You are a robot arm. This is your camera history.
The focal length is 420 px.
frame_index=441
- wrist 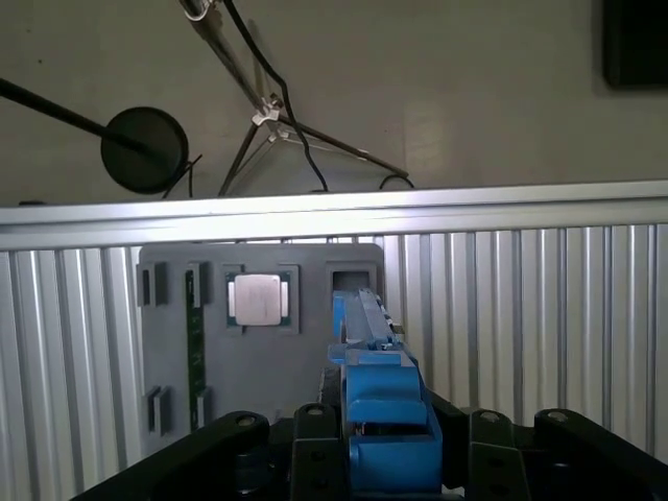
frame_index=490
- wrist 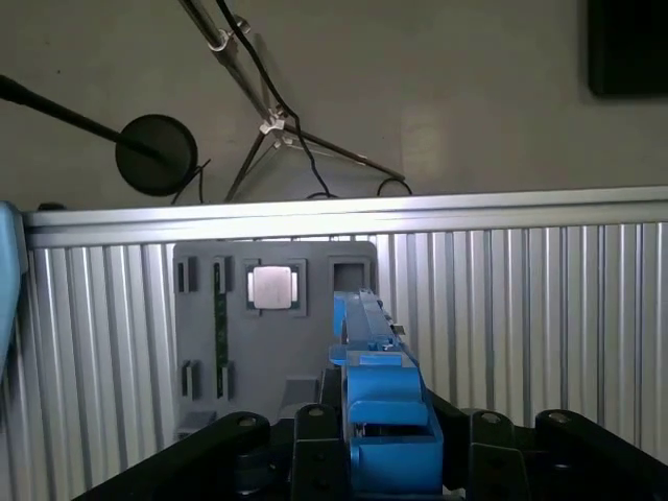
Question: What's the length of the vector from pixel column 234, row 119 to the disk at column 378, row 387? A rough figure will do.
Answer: Close to 121 cm.

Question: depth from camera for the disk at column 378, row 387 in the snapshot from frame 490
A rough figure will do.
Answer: 11 cm or so.

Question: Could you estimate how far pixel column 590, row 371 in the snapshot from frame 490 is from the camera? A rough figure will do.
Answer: Maybe 44 cm.

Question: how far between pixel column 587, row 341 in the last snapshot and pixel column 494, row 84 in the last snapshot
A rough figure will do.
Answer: Just about 101 cm.

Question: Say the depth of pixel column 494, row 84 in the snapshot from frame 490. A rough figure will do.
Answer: Close to 122 cm.

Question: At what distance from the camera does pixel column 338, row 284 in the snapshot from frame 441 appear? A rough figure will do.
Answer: Somewhere near 35 cm.

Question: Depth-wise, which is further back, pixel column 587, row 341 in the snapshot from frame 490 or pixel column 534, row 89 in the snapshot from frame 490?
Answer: Pixel column 534, row 89 in the snapshot from frame 490 is the farther one.

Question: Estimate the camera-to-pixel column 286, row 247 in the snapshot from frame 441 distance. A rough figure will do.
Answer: Around 35 cm.

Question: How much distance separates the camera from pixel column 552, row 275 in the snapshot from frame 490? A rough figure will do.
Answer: Roughly 43 cm from the viewpoint.

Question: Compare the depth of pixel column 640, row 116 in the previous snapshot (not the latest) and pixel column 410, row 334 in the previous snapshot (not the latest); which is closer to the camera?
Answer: Looks like pixel column 410, row 334 in the previous snapshot (not the latest).

